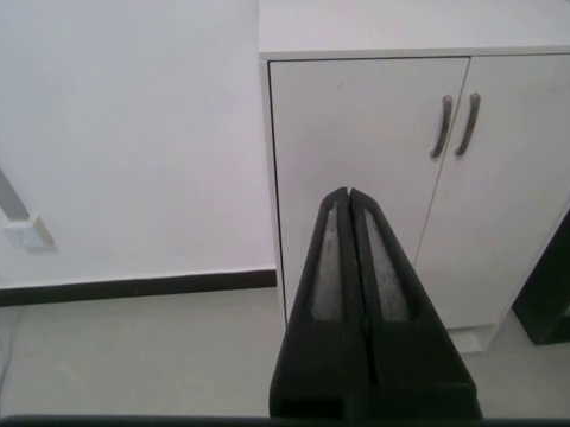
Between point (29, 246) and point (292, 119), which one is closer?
point (292, 119)

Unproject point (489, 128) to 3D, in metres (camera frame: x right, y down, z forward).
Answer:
(0.280, -0.117, 0.514)

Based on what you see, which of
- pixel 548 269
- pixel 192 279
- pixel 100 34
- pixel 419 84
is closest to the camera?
pixel 419 84

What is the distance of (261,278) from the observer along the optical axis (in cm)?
110.6

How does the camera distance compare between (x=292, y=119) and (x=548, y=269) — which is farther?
(x=548, y=269)

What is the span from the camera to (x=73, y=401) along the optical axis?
3.069 feet

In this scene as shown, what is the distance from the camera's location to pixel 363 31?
474 mm

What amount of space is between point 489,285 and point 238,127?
60.6 cm

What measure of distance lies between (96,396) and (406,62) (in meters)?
0.969

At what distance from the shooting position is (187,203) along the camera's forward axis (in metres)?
0.928

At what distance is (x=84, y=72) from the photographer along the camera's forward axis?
2.379 ft

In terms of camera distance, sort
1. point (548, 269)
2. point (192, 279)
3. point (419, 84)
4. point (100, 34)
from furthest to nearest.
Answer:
point (192, 279)
point (548, 269)
point (100, 34)
point (419, 84)

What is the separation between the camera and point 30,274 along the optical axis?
106.0cm

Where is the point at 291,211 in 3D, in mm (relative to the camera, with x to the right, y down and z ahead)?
(10, -3, 579)

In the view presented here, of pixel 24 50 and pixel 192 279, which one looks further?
pixel 192 279

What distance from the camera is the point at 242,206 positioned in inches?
37.06

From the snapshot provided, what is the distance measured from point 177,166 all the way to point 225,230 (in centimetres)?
21.1

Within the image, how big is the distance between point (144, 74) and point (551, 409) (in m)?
1.135

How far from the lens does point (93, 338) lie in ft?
3.426

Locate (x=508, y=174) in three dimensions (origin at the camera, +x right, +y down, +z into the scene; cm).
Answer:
(34.3, -6.0, 57.2)

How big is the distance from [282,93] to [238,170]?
1.412 ft

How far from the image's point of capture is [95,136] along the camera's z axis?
80.6 cm

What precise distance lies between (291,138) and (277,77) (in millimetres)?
80
